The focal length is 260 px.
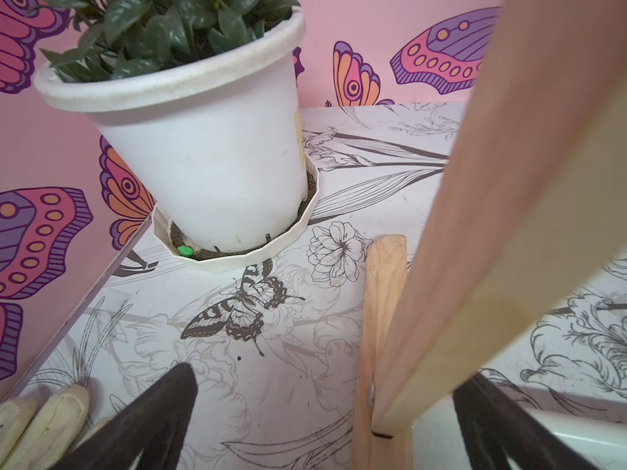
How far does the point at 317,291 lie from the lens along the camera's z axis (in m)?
0.201

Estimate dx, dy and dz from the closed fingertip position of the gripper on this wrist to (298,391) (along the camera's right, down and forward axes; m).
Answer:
(-0.013, 0.040, 0.066)

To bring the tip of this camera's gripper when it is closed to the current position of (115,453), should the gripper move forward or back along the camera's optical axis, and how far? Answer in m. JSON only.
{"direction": "back", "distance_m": 0.032}

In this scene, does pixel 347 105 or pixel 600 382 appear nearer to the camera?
pixel 600 382

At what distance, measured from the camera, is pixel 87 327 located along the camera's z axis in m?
0.217

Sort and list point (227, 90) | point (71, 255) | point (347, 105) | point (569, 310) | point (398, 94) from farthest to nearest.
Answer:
point (347, 105)
point (398, 94)
point (71, 255)
point (569, 310)
point (227, 90)

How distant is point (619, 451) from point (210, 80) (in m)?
0.252

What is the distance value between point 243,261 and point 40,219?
20.2cm

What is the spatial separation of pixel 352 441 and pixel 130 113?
0.601 ft

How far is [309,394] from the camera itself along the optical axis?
160mm

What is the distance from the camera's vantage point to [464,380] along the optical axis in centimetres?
6.1

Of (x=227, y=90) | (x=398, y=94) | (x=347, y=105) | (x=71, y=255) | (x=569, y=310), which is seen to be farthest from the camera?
(x=347, y=105)

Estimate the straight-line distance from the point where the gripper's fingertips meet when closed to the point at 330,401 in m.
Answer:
0.073

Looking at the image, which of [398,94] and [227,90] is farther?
[398,94]

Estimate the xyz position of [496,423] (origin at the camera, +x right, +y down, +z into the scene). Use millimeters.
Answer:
(50, 48, 71)

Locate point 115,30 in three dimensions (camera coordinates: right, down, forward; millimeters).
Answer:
(-93, -91, 127)

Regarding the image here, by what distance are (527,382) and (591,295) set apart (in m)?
0.079

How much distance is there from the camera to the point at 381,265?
0.632 ft

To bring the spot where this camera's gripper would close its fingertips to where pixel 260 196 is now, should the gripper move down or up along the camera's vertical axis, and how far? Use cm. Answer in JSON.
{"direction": "up", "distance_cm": 7.4}

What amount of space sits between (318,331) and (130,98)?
6.25 inches

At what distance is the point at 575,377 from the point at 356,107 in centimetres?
35.0

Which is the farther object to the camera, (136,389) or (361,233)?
(361,233)

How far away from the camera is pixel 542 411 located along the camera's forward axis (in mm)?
136

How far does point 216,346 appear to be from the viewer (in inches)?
7.41

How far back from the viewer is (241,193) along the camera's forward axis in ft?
0.556

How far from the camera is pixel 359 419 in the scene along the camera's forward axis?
133 millimetres

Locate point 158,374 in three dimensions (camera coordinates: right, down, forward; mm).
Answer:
(-103, 87, 183)
